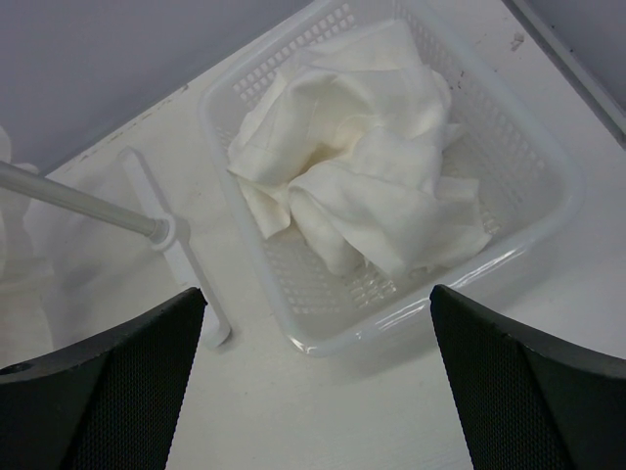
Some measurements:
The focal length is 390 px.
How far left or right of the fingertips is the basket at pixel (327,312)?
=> 0.7 centimetres to the right
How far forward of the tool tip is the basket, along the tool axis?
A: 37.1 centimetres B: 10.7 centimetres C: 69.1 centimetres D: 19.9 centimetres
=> B
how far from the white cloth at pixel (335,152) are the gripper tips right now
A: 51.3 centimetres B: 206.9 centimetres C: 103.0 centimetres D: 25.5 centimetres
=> D
